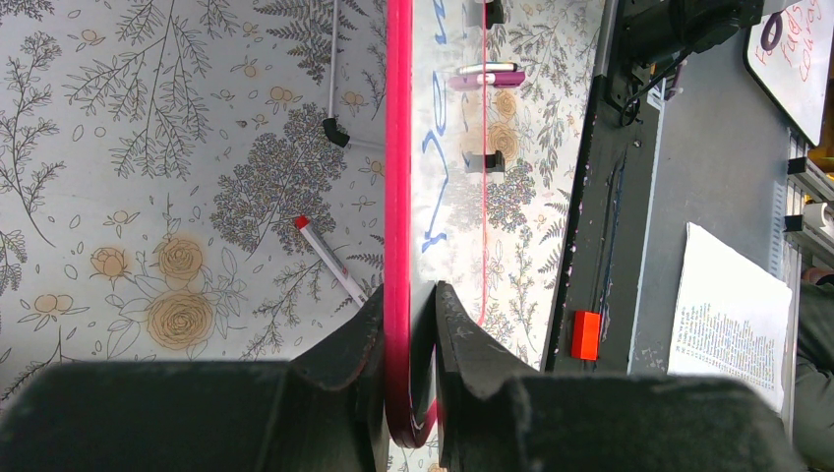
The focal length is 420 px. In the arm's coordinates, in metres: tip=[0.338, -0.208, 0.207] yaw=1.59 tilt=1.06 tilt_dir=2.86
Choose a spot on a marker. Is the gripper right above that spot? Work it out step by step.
Marker: at (337, 267)
Spot straight below the gripper: (295, 291)
Error right in the picture ≈ 0.030 m
Error up in the picture ≈ 0.018 m
Picture right, in the arm's axes = (cos(yaw), sin(yaw)) = (cos(1.59), sin(1.59)) = (-0.019, 1.000)
Picture up, in the arm's axes = (-sin(yaw), cos(yaw)) = (-1.000, -0.019)
Move = error right * picture right + error up * picture up = 0.030 * (-0.019, 1.000) + 0.018 * (-1.000, -0.019) = (-0.019, 0.030) m
Target = tip + move = (0.338, -0.208) + (-0.019, 0.030) = (0.319, -0.178) m
Length of the move = sqrt((-0.019)^2 + 0.030^2) = 0.036 m
Lined up (within 0.02 m)? 0.036 >= 0.02, so no
